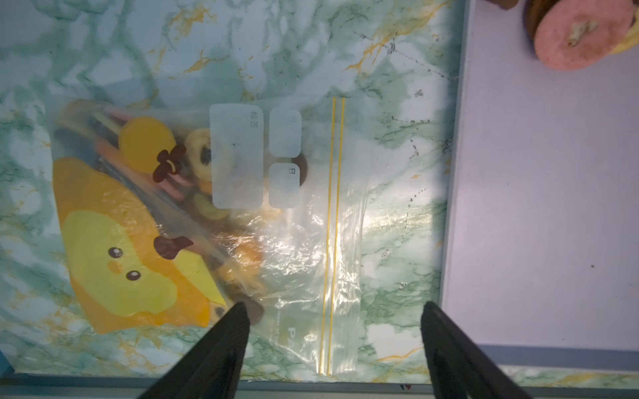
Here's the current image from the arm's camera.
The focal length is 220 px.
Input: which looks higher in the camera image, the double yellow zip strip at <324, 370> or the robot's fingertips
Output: In the camera image, the robot's fingertips appear higher than the double yellow zip strip at <324, 370>.
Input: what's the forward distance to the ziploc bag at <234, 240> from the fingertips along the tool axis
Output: It's 7.2 cm.
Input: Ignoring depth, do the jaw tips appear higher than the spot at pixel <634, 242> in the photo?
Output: No.
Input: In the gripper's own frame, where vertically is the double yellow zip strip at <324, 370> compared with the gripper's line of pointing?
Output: Roughly 15.4 cm down.
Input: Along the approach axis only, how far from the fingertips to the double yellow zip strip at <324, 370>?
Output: Around 5.4 cm forward.
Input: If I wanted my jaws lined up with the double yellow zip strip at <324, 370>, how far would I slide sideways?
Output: Roughly 0.5 cm to the left.
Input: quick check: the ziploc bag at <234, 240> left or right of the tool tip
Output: It's left for the ziploc bag at <234, 240>.
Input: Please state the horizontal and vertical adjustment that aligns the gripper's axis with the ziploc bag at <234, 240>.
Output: It's 7.3 cm to the left and 2.2 cm down.
